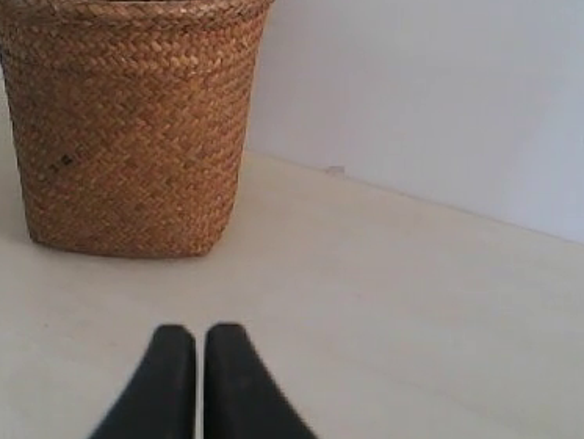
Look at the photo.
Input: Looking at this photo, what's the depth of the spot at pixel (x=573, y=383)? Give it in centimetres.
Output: 59.4 centimetres.
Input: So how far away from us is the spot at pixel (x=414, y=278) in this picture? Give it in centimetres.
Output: 67.7 centimetres.
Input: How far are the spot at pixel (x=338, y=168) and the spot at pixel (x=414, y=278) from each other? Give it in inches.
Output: 6.5 inches.
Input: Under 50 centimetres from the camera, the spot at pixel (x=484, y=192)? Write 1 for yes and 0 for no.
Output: 0
